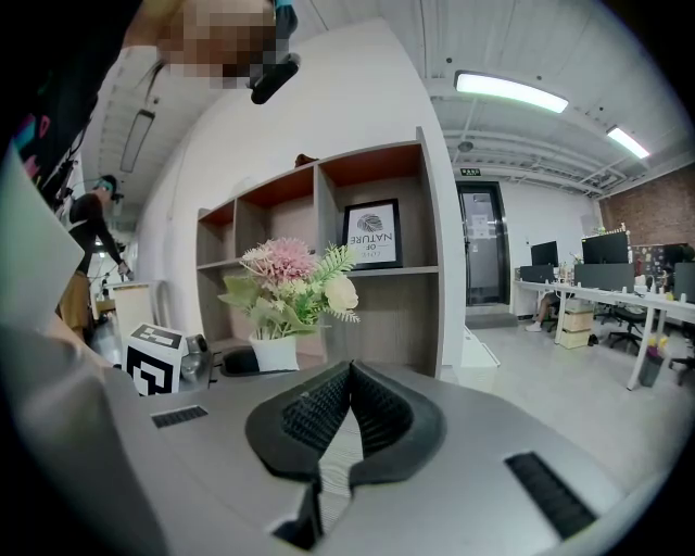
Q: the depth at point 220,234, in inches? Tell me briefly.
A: Point 220,234 lies at roughly 23.9 in from the camera.
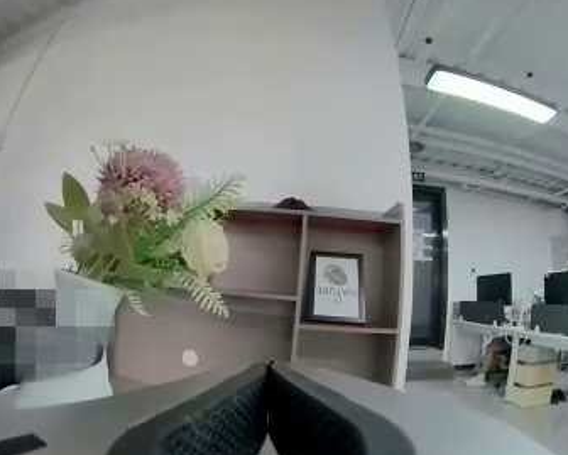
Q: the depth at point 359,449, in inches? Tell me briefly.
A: Point 359,449 lies at roughly 2.1 in from the camera.
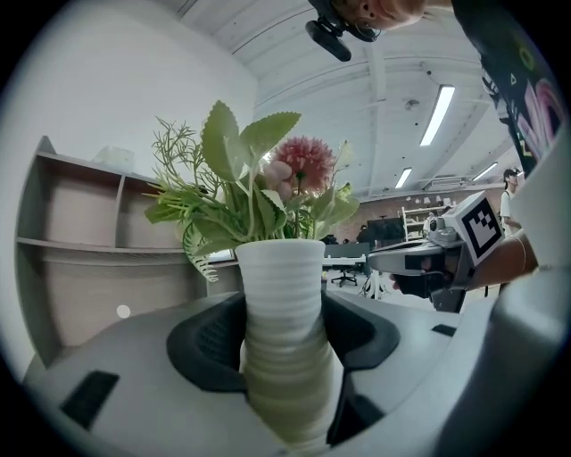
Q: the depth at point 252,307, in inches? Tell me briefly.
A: Point 252,307 lies at roughly 3.1 in from the camera.
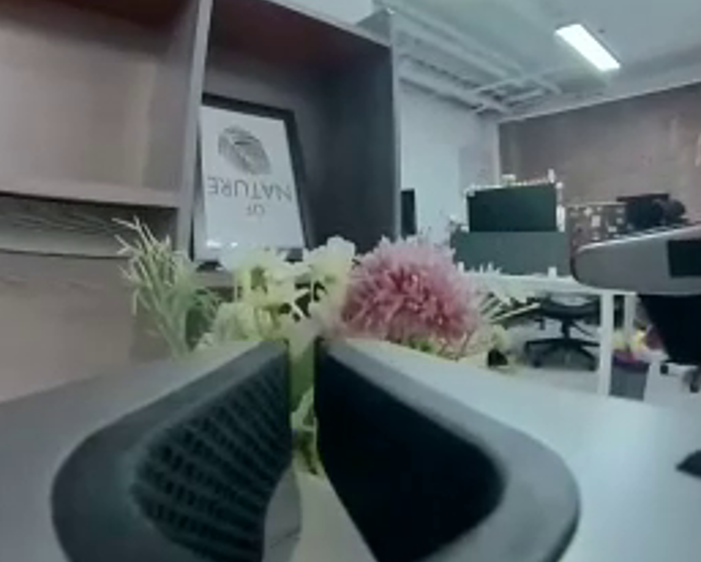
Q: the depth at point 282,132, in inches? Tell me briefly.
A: Point 282,132 lies at roughly 19.1 in from the camera.
